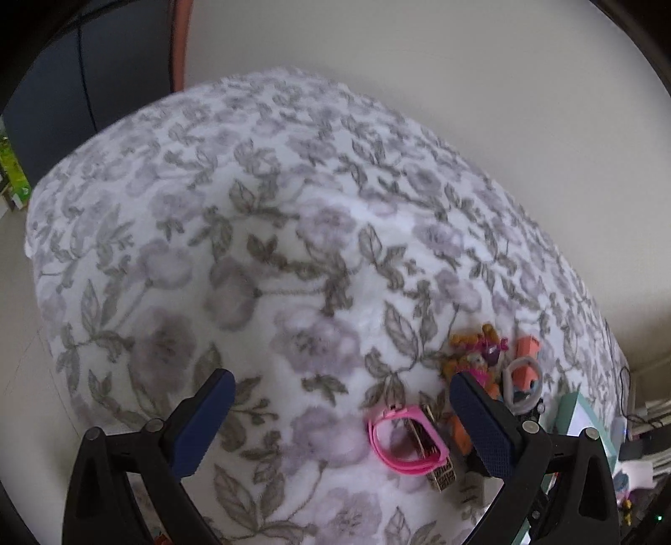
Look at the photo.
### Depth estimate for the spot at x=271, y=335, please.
0.194 m

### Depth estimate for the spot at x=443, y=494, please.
0.165 m

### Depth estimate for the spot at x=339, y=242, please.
0.248 m

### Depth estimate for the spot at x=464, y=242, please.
0.297 m

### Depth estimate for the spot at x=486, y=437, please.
0.071 m

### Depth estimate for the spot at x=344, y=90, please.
0.442 m

